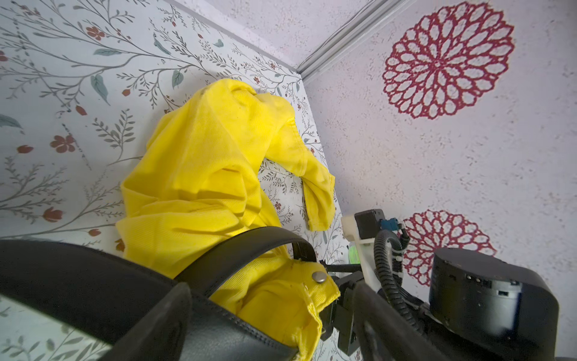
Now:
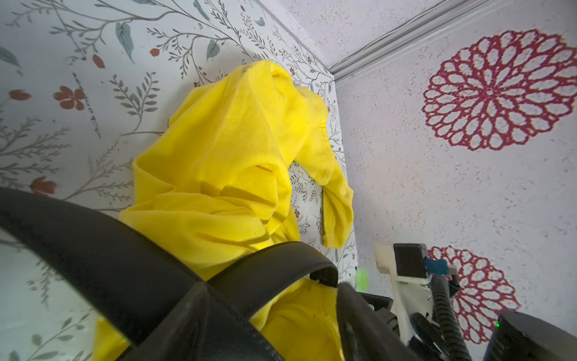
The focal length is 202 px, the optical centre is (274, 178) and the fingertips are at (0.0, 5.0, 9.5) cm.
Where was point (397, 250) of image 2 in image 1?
[358, 218]
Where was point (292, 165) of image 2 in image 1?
[266, 163]
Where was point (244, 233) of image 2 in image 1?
[218, 224]
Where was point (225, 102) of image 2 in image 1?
[190, 122]
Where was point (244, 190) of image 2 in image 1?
[217, 191]
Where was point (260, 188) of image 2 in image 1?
[230, 187]
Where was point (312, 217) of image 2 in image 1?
[294, 207]
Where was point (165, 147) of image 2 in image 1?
[146, 168]
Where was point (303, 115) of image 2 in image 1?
[265, 119]
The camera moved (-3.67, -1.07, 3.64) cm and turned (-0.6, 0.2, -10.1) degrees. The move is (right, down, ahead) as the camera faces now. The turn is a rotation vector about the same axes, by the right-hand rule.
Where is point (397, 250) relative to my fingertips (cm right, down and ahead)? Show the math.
Same point in image 1: (358, 218)
Lens distortion: small
With the camera's turn undone = (358, 218) rotated by (0.6, -0.2, 10.1) degrees = (349, 230)
Disparity in x = 349 − 397 = -48 px
Pixels from centre = 349 − 274 = 75 px
Depth = (focal length × move right − pixels from centre × move ahead) / disparity = (202 × (-3.67) − 75 × 3.64) / (-48) = (-741.34 − 273) / (-48) = -1014.34 / (-48) = 21.1 cm
Right of the camera ≈ 13.0 cm
Down from the camera ≈ 7.0 cm
Offset = (right, down, depth) − fingertips = (13.0, 7.0, 21.1) − (0.0, 5.0, 9.5) = (13.0, 2.0, 11.6) cm
Would closing now pinch that exact spot? no
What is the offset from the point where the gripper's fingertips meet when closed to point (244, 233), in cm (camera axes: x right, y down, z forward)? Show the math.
Same point in image 1: (218, 224)
Lens distortion: small
With the camera's turn undone = (218, 224) rotated by (0.6, -0.2, 10.1) degrees = (210, 211)
Disparity in x = 210 − 244 = -34 px
Pixels from centre = 210 − 274 = -64 px
Depth = (focal length × move right − pixels from centre × move ahead) / disparity = (202 × (-3.67) − (-64) × 3.64) / (-34) = (-741.34 − (-232.96)) / (-34) = -508.38 / (-34) = 15.0 cm
Right of the camera ≈ -2.2 cm
Down from the camera ≈ 3.8 cm
Offset = (right, down, depth) − fingertips = (-2.2, 3.8, 15.0) − (0.0, 5.0, 9.5) = (-2.2, -1.2, 5.5) cm
Would closing now pinch that exact spot? no
